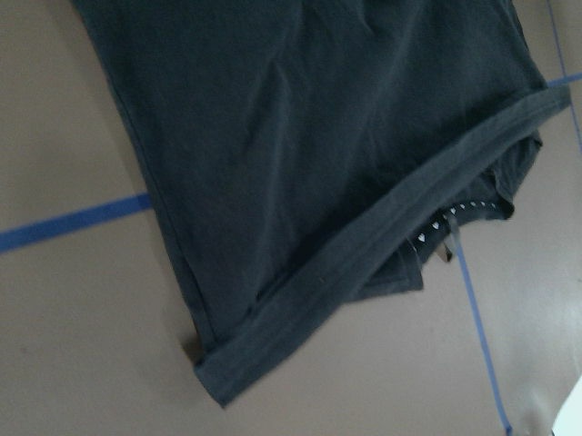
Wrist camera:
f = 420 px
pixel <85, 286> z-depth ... 21.3 cm
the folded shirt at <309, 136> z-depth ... 30.1 cm
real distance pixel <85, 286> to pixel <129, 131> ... 8.7 cm
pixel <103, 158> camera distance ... 22.3 cm
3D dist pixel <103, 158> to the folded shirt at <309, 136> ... 14.0 cm
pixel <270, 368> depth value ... 26.7 cm
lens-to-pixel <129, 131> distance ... 23.3 cm
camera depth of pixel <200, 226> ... 24.9 cm
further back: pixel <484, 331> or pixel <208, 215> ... Pixel <484, 331>
